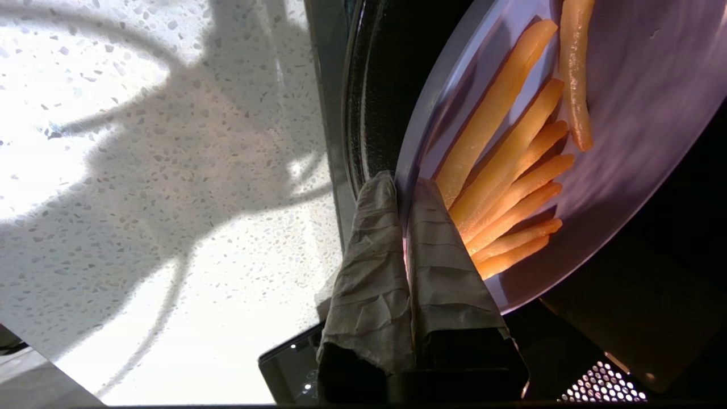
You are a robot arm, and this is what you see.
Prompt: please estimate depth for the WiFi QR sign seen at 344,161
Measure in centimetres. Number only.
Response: not in frame

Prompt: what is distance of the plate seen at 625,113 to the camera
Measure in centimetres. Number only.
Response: 20.1

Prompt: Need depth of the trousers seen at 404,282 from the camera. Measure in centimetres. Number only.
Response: trousers not found

